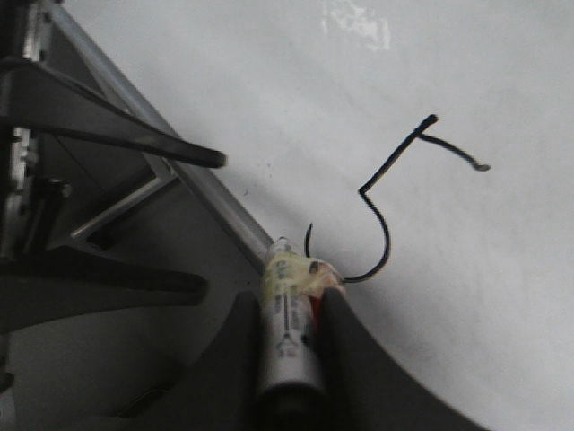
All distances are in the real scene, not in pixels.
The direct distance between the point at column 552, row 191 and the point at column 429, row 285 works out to 79 millimeters.
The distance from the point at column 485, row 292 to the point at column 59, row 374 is 1211 millimeters.
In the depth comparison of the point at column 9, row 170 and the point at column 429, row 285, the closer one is the point at column 9, row 170.
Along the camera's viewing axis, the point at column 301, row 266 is 131 millimeters out.
